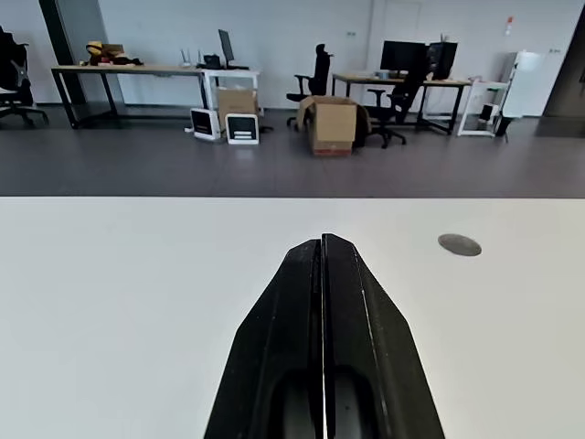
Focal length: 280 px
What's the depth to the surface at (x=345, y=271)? approximately 2.9 in
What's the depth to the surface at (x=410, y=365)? approximately 2.2 in
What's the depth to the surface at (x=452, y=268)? approximately 13.5 in
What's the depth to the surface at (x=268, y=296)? approximately 2.7 in
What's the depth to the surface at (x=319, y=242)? approximately 3.7 in
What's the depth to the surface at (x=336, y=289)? approximately 2.6 in
